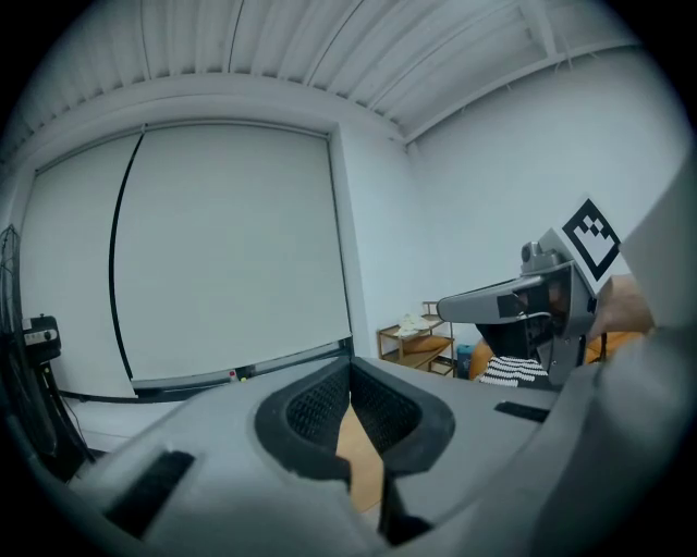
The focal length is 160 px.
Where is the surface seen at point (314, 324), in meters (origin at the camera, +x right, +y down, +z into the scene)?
(-0.277, 0.366, 1.238)

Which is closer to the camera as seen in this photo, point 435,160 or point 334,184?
point 334,184

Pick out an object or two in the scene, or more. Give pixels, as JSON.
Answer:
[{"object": "tabletop", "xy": [362, 463]}]

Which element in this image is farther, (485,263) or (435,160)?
(435,160)

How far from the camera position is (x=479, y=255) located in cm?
136.8

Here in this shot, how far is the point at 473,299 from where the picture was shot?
0.11 metres

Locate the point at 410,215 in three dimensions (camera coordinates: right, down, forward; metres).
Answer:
(0.635, -0.656, 1.619)

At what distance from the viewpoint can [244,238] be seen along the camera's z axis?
100.7cm

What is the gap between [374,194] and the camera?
137.8cm

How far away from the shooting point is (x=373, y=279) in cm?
128.9

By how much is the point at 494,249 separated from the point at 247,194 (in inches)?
84.73

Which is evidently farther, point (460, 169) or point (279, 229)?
point (460, 169)

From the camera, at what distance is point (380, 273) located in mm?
1334

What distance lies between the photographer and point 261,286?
3.467ft

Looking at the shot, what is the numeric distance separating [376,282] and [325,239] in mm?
546

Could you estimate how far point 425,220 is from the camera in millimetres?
1771

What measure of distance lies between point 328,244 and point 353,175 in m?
0.63

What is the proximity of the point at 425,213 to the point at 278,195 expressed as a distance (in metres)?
1.60
